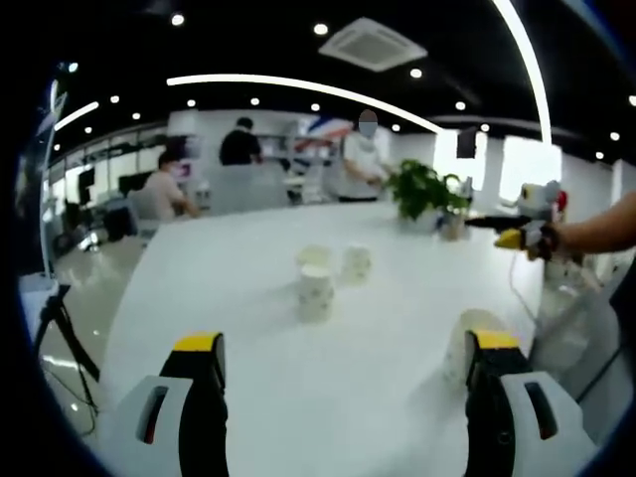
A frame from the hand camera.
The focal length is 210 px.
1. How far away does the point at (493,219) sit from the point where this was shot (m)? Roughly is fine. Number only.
0.3
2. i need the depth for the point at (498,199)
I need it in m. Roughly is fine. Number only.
4.1
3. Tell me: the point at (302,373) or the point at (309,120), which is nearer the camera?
point at (302,373)
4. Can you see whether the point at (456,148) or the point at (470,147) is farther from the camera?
point at (456,148)
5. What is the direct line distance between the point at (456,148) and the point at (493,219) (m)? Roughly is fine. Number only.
2.3
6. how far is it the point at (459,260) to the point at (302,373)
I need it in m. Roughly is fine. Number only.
0.6
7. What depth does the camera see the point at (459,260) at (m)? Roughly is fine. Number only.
0.6
